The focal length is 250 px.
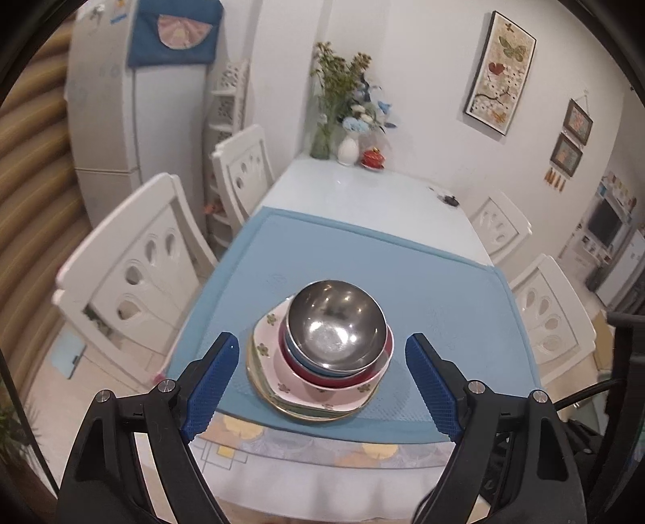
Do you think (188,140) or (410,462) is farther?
(188,140)

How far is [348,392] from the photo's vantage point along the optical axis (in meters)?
0.289

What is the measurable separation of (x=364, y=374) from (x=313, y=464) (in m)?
0.149

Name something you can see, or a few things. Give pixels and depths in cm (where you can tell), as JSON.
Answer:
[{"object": "pink flowered plate", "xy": [290, 387], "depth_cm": 28.2}, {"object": "gold-rimmed plate", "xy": [257, 385], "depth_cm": 28.2}, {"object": "steel bowl", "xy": [336, 323], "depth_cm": 29.5}, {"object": "blue bowl", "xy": [290, 350], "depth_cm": 25.1}, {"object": "fridge", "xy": [121, 121]}, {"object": "blue mat", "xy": [435, 290], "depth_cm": 52.3}]

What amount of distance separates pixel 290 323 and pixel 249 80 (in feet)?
3.165

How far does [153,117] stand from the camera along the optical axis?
0.672m

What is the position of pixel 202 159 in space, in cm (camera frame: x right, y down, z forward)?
(-65.1, -60.8, 115.9)

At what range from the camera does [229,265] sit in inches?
18.10

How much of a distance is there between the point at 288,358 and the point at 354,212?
55.8cm

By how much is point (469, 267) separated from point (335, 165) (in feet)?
2.254

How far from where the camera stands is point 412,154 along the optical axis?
1.028 m

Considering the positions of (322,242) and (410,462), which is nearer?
(410,462)

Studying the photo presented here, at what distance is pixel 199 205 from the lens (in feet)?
4.288

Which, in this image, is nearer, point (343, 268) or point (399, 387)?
point (399, 387)

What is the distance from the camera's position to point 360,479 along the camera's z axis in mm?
238

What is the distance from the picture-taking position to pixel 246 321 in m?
0.380

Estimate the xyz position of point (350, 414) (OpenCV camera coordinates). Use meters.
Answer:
(0.039, 0.189, 0.278)

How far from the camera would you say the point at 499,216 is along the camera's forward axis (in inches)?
32.35
